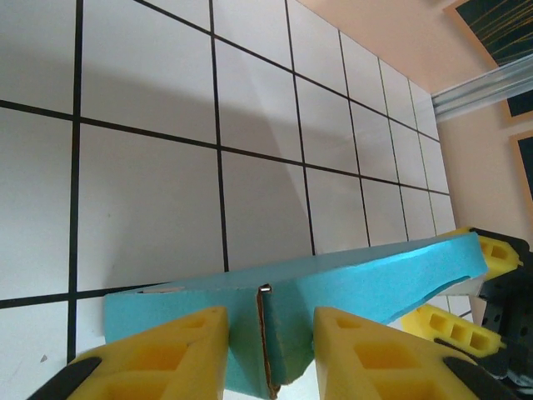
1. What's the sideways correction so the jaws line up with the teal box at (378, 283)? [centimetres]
4.3 cm right.
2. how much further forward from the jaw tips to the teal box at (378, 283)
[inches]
Approx. 1.3 in.
